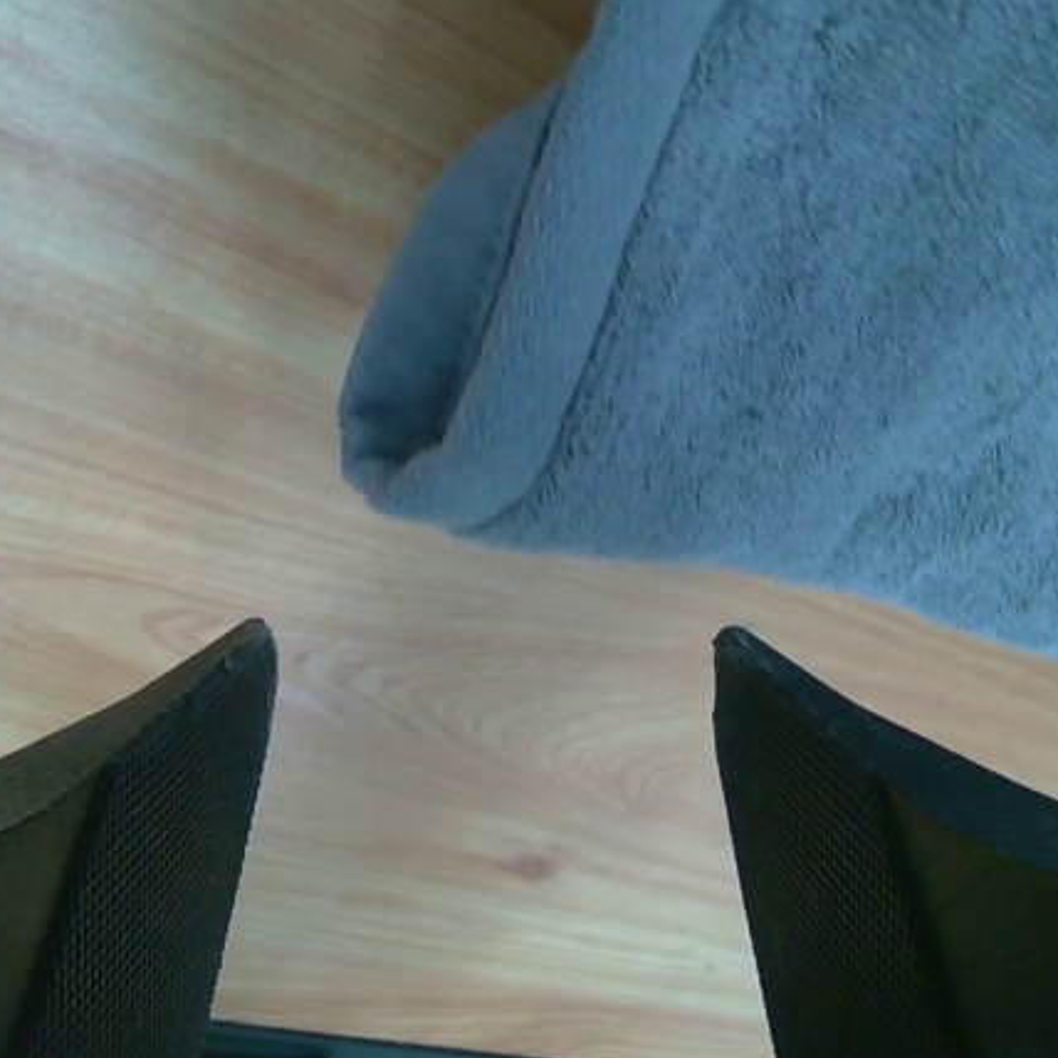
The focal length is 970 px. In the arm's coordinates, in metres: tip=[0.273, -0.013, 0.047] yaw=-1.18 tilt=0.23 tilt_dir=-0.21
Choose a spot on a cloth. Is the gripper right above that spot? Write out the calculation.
Cloth: at (945, 292)
Where the gripper would land: (465, 498)
Error right in the picture ≈ 0.075 m
Error up in the picture ≈ 0.043 m
Picture right, in the arm's axes = (cos(yaw), sin(yaw)) = (cos(-1.18), sin(-1.18)) = (0.381, -0.925)
Picture up, in the arm's axes = (-sin(yaw), cos(yaw)) = (0.925, 0.381)
Move = error right · picture right + error up · picture up = 0.075 · (0.381, -0.925) + 0.043 · (0.925, 0.381) = (0.068, -0.053) m
New position = tip + move = (0.273, -0.013) + (0.068, -0.053) = (0.341, -0.066) m
Distance to move = √(0.068² + (-0.053)²) = 0.086 m
Lined up (within 0.02 m)? 0.086 ≥ 0.02, so no
